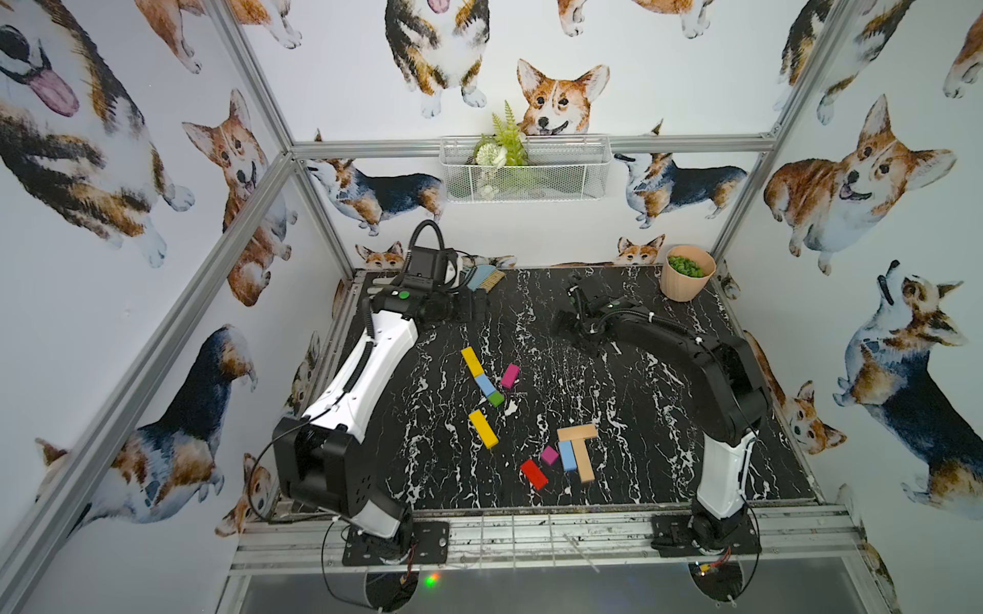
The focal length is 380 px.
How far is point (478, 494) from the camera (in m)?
0.81
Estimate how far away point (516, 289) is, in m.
1.19
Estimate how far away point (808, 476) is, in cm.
87.5
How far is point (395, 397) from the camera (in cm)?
96.1
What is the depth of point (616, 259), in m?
1.27
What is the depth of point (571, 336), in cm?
86.6
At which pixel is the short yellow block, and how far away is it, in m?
(469, 356), 1.026 m
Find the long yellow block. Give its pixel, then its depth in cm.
(486, 434), 89.2 cm
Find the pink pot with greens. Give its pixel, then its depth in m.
(686, 270), 1.074 m
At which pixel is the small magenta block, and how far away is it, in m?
(550, 455), 0.861 m
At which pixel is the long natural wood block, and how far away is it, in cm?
(574, 433), 90.4 cm
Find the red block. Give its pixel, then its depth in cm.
(535, 475), 83.4 cm
